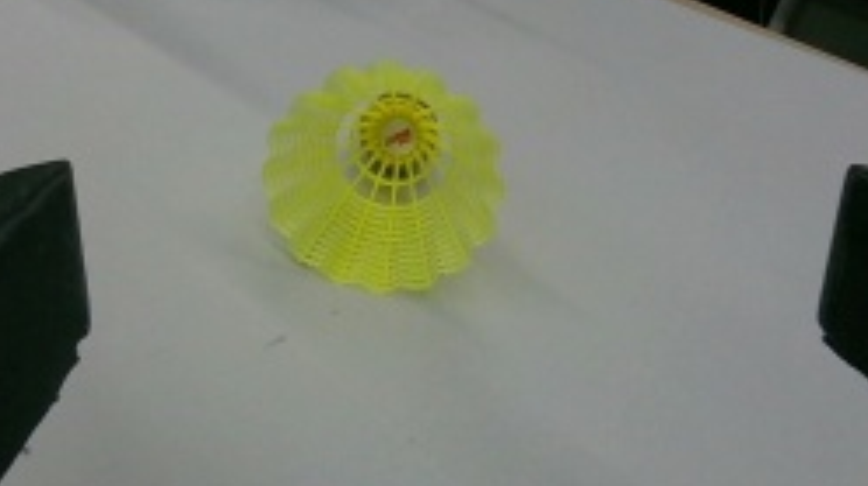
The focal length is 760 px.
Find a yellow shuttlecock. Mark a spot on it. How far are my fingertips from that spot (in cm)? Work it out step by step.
Where the fingertips would meet: pixel (447, 186), depth ≈ 11.2 cm
Yellow shuttlecock: pixel (379, 166), depth ≈ 24.2 cm
Forward = object depth - fingertip depth = 24.2 - 11.2 = 13.0 cm
Right of the fingertips ≈ -1.1 cm
Down from the fingertips ≈ 0.1 cm
Total distance = √(forward² + right² + down²) = √(13.0² + (-1.1)² + 0.1²) = 13.0 cm
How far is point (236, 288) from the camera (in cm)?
20.7
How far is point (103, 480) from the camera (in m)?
0.16
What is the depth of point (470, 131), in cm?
20.5
